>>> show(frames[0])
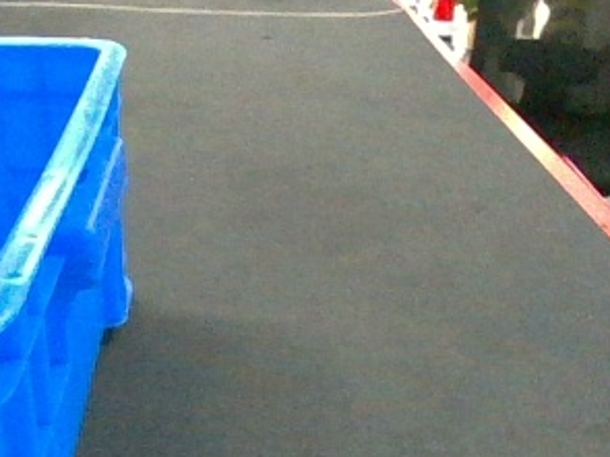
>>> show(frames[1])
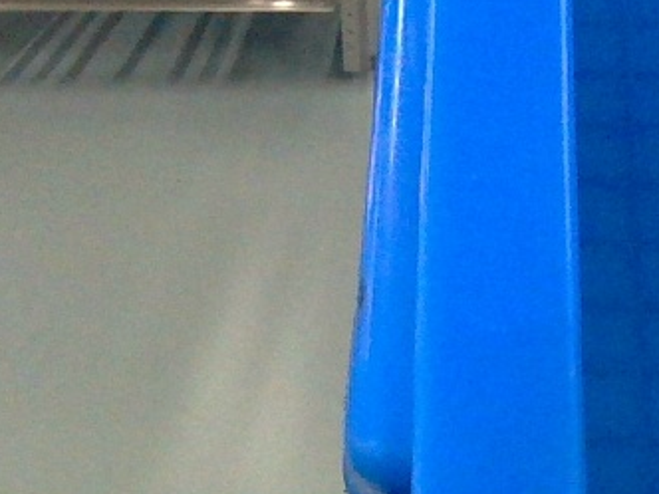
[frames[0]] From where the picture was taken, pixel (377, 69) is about 1.200 m away.
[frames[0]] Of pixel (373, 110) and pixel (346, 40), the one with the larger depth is pixel (346, 40).
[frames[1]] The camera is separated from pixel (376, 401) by 0.074 m.
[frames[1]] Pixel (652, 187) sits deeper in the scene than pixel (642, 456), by 0.033 m.
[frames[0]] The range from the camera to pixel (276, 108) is 1.010 m.
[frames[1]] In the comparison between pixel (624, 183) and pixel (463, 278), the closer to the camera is pixel (463, 278).
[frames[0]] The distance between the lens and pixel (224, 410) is 0.459 m.
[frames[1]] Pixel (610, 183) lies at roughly 0.249 m from the camera.
